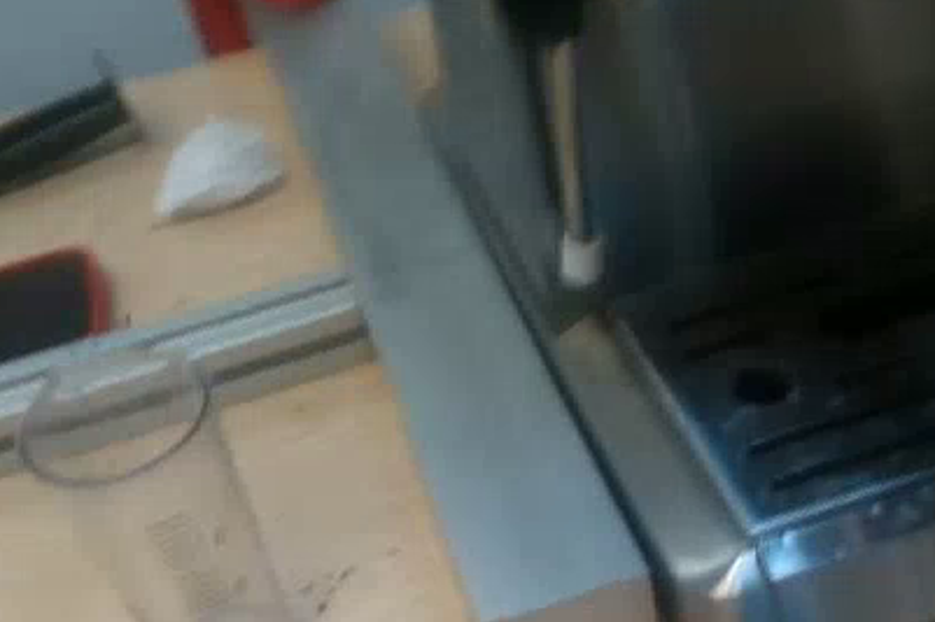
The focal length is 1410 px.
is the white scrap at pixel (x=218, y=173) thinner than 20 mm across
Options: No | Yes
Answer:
No
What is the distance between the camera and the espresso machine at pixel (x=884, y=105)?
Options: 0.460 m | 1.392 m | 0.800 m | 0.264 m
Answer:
0.460 m
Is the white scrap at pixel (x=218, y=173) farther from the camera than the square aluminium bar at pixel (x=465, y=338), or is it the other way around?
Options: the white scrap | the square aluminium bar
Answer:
the white scrap
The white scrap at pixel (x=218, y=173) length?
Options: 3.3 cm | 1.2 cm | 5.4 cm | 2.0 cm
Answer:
5.4 cm
